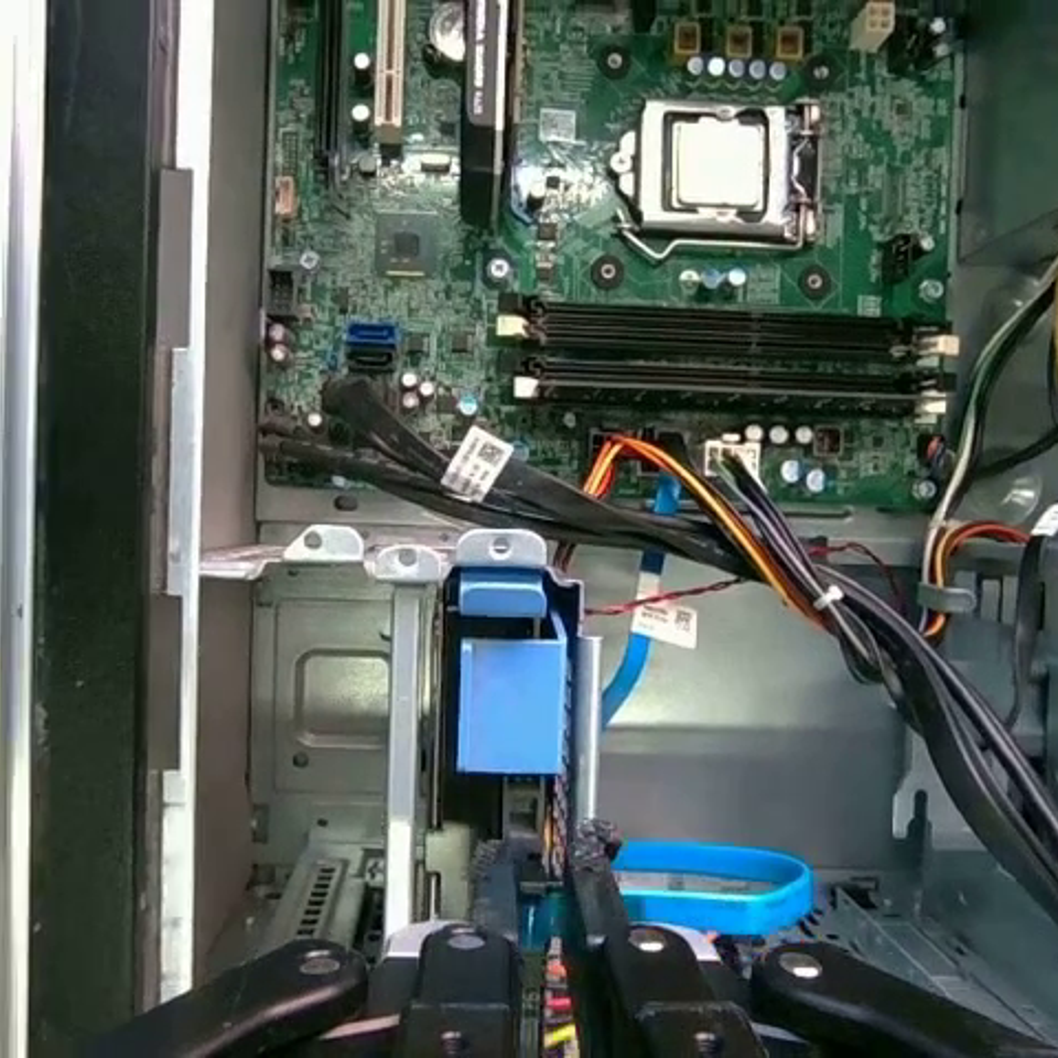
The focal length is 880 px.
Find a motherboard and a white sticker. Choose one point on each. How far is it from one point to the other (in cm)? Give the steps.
Motherboard: pixel (571, 221), depth ≈ 30.7 cm
White sticker: pixel (474, 468), depth ≈ 23.9 cm
Difference across the image ≈ 9.9 cm
Depth difference = 30.7 − 23.9 = 6.8 cm
Distance = √(difference across the image² + depth difference²) = √(9.9² + 6.8²) = 12.0 cm
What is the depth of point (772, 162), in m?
0.305
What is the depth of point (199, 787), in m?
0.251
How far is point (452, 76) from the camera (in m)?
0.303
